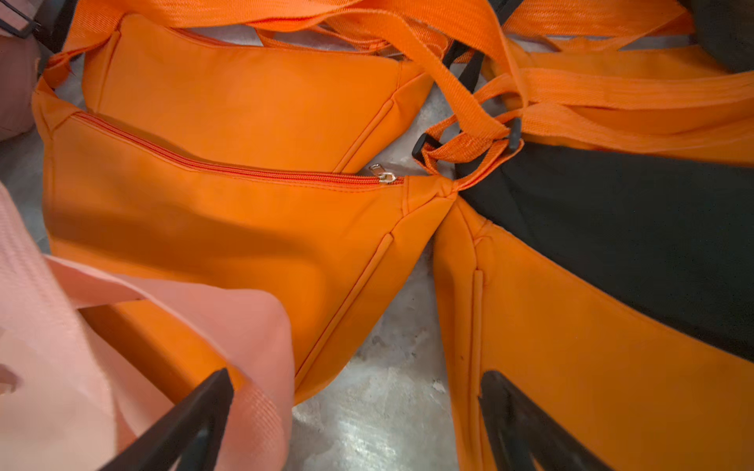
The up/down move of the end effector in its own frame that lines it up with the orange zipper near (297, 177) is 3.9 cm up.
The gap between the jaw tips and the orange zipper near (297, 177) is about 13.4 cm.
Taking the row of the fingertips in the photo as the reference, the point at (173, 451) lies below it.
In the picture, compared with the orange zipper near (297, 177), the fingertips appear lower.
